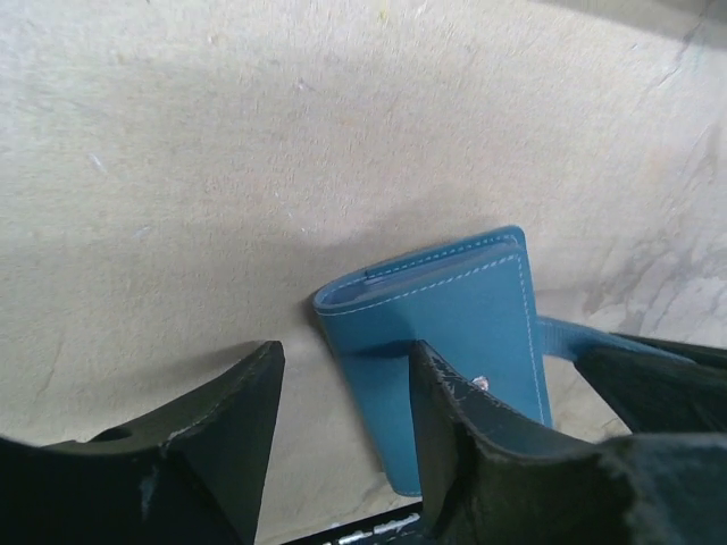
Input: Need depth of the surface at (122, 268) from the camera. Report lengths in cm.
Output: Close to 12.7 cm.
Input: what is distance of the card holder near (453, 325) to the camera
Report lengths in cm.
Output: It's 15.3 cm away.
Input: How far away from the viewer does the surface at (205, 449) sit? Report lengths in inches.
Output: I'd say 2.9 in.
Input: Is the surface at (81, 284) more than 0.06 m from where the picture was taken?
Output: yes
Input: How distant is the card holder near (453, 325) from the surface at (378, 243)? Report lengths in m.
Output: They're about 0.040 m apart.
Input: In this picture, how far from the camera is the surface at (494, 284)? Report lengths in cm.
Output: 15.2 cm or so.
